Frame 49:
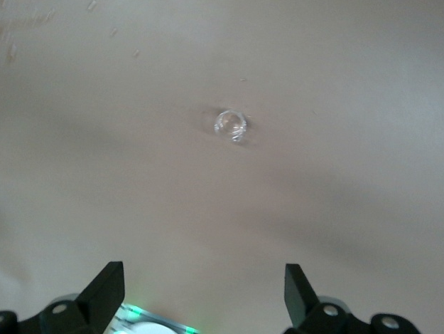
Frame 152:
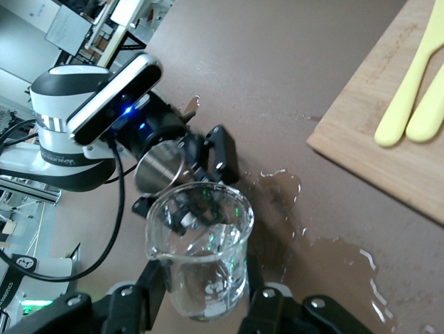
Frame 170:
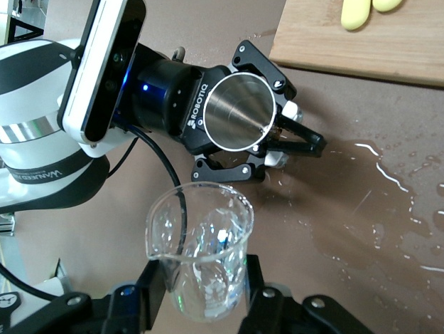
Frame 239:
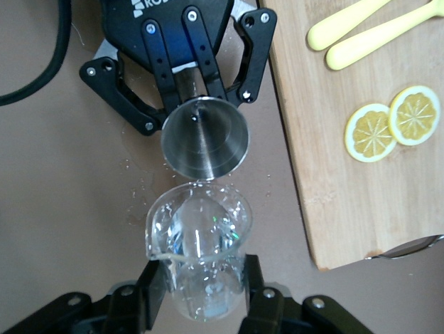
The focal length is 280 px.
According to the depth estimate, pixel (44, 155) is 27.3 centimeters from the camera.
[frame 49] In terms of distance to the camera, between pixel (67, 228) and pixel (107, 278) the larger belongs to pixel (67, 228).
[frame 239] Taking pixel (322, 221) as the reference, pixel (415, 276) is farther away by 5.3 centimeters.
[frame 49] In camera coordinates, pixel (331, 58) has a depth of 44.3 centimeters.
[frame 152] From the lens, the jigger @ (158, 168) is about 23.6 centimeters away.
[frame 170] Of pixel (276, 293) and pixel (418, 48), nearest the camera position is pixel (276, 293).
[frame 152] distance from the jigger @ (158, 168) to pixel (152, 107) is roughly 6.8 centimeters
